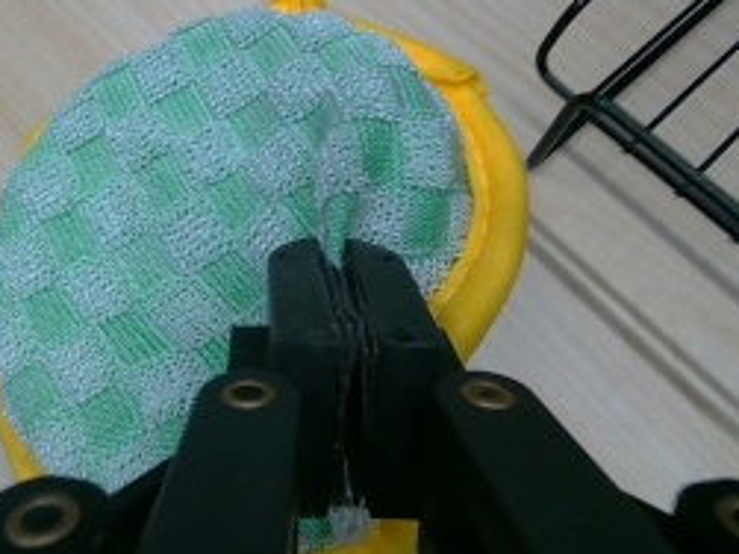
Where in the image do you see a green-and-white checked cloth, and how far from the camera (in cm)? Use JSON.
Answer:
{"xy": [151, 240], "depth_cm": 12.0}

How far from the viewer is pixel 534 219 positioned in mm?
218

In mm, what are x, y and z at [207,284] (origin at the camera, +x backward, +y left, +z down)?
(-116, 30, 1)

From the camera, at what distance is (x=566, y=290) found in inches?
8.30

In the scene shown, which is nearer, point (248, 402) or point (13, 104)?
point (248, 402)

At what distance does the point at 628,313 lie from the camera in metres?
0.211

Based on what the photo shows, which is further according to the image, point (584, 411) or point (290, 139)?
point (584, 411)

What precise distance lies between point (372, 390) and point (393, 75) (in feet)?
0.251

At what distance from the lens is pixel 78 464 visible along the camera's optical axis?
10.8 cm

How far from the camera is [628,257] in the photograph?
21.8 cm

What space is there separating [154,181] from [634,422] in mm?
153

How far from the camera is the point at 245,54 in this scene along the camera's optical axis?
0.440 ft

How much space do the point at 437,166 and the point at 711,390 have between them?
0.128m

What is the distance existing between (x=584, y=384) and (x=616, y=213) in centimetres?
6.0

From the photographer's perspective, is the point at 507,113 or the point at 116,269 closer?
the point at 116,269

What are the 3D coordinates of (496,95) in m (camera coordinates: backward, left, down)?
(-0.233, -0.044, -0.064)

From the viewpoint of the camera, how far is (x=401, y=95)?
0.130m

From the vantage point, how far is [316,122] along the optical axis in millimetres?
126
